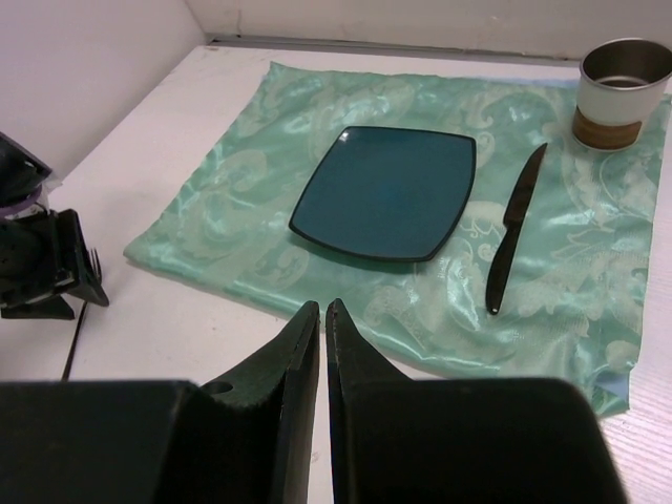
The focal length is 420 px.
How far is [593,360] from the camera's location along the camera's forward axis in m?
0.309

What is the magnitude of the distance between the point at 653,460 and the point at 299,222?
14.34 inches

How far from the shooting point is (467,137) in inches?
18.27

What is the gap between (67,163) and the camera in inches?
28.33

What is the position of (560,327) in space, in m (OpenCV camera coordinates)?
(0.182, 0.059, 0.337)

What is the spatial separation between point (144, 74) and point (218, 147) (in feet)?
1.056

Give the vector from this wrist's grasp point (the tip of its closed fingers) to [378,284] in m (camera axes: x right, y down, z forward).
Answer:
(0.046, 0.010, 0.267)

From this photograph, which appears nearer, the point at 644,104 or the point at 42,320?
the point at 644,104

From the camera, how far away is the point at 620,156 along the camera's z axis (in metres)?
0.416

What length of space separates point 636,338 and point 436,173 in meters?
0.238

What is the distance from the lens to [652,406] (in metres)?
0.300

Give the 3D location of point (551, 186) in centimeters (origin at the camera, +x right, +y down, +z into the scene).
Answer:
(21.7, -7.0, 41.9)

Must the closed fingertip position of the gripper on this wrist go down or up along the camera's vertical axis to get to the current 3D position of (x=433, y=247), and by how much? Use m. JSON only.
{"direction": "up", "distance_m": 0.027}

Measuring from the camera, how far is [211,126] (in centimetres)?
65.8

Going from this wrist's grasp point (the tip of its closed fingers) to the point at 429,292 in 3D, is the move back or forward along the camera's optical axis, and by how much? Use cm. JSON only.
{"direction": "forward", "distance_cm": 24.6}

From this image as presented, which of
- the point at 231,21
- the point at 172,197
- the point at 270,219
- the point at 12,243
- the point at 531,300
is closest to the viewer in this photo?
the point at 531,300

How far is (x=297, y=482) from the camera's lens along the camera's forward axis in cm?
6.7

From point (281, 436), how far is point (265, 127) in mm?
600

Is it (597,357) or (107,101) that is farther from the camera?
(107,101)

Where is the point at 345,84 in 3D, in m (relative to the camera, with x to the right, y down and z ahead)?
(0.012, -0.246, 0.597)

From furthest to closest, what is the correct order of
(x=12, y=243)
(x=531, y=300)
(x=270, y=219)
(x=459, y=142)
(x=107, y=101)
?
(x=107, y=101) → (x=270, y=219) → (x=459, y=142) → (x=12, y=243) → (x=531, y=300)

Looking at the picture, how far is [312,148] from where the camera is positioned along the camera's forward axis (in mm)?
556

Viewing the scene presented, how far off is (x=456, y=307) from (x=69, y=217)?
0.425 metres

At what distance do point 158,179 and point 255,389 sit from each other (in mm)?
622

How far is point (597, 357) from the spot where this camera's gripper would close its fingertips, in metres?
0.264

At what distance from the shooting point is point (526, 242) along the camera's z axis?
1.294 feet

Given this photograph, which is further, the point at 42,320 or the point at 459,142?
the point at 42,320
